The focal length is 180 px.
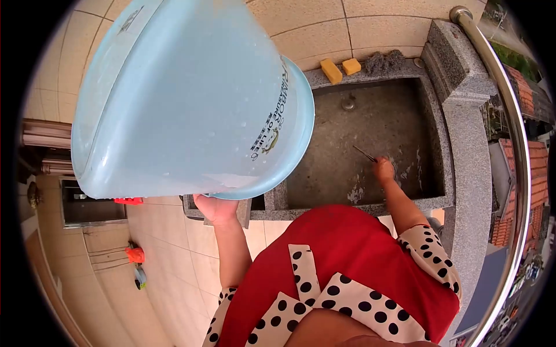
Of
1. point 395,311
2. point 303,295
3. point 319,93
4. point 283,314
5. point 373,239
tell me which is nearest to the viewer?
point 395,311

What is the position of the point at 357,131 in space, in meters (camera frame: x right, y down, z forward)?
(0.296, -0.191, 0.713)

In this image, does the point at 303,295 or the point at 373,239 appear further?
the point at 373,239

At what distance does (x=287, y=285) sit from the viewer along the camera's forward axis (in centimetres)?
22.4

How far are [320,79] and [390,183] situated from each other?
0.443m

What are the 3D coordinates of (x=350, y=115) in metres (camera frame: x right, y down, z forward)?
(0.269, -0.265, 0.724)

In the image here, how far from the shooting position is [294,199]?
2.511ft

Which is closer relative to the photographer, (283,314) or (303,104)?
(283,314)

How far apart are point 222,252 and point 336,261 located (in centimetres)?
23.4

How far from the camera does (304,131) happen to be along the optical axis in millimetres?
294

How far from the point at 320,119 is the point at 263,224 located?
1.134 metres

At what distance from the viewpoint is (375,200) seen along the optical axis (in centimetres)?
66.8

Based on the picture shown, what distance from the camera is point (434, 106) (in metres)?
0.430

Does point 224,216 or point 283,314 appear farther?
point 224,216

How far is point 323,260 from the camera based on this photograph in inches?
9.64

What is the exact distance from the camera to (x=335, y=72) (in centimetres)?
52.4

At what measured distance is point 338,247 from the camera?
26.3 centimetres

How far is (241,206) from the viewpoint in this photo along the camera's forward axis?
2.208ft

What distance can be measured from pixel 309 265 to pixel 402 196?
0.330 m

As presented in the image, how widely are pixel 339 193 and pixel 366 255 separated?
1.595 ft

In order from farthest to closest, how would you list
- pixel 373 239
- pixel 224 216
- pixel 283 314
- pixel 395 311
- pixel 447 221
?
pixel 447 221, pixel 224 216, pixel 373 239, pixel 283 314, pixel 395 311

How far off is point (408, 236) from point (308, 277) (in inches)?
8.45

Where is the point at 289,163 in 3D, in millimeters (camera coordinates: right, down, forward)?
(0, -20, 303)
